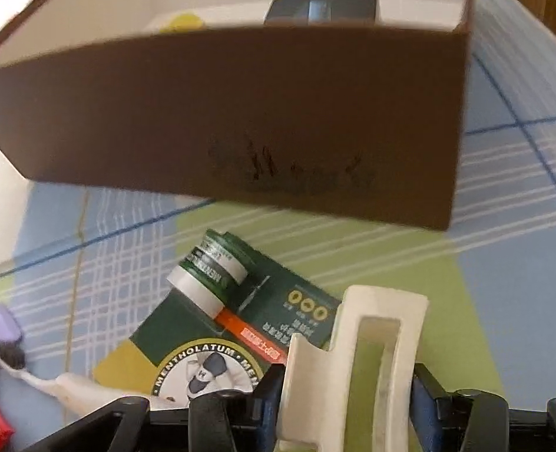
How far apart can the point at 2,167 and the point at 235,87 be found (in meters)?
0.327

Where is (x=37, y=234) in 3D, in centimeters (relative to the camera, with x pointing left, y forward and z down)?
(18.7, 30.4, 0.3)

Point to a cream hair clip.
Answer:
(365, 391)

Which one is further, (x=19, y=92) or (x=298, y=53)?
(x=19, y=92)

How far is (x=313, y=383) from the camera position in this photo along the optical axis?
126 mm

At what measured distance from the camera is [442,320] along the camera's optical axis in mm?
189

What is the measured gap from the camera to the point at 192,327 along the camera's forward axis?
22.3 cm

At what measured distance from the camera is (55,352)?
24.1cm

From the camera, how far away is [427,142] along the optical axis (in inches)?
6.58

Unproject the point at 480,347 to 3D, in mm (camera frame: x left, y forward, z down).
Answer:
(-89, 176, 54)

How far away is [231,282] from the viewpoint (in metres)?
0.210

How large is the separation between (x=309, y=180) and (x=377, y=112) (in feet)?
0.206

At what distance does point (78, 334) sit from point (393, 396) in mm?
199

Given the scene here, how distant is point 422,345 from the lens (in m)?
0.186

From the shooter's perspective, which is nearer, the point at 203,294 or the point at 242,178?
the point at 203,294

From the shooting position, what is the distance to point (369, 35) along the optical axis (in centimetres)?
13.5

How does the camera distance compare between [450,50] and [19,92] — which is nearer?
[450,50]

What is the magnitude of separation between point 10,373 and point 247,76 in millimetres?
225

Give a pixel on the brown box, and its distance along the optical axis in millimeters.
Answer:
(242, 119), 196 millimeters
